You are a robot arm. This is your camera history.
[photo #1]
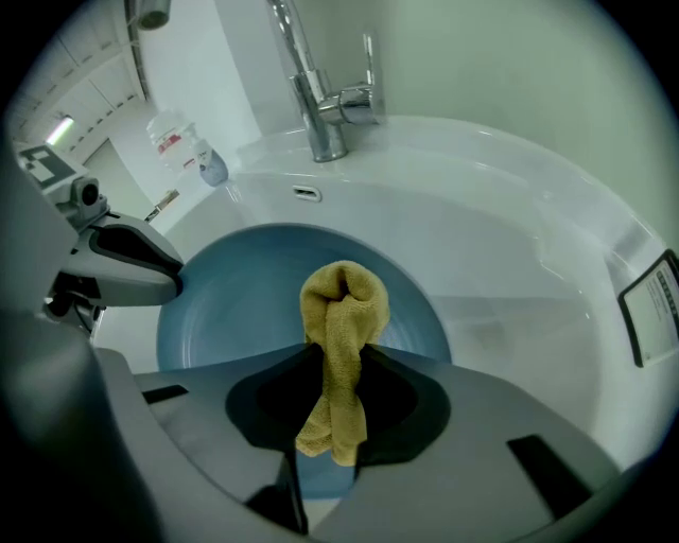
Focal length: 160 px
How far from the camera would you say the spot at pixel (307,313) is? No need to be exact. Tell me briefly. Roughly 10 centimetres.
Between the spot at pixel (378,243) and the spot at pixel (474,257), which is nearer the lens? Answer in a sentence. Pretty sure it's the spot at pixel (474,257).
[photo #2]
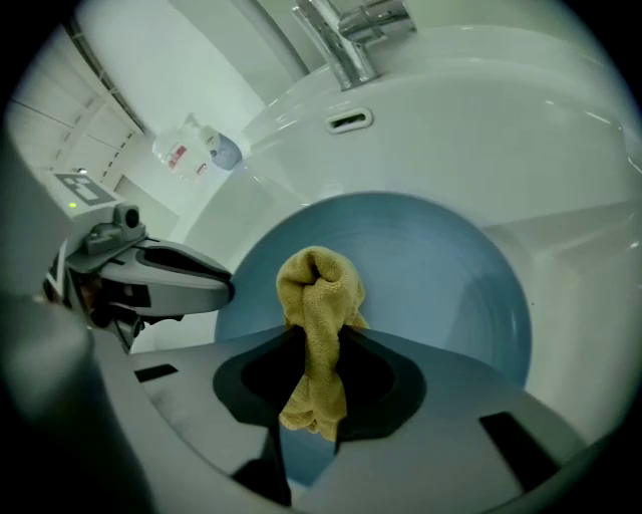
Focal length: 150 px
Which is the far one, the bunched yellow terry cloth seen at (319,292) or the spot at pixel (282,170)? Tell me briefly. the spot at pixel (282,170)
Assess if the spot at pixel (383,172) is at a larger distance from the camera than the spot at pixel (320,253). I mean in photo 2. Yes
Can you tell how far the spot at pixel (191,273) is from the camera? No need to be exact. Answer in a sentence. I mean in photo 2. That's 10 centimetres.
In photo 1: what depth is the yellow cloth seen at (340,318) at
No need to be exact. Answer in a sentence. I'd say 9 centimetres.
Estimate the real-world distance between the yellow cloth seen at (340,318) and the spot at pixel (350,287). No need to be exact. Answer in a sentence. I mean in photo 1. My estimate is 2 centimetres.
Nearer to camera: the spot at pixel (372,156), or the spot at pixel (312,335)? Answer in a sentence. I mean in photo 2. The spot at pixel (312,335) sits closer.
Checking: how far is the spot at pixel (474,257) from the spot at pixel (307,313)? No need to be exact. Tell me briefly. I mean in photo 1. Somewhere around 12 centimetres.
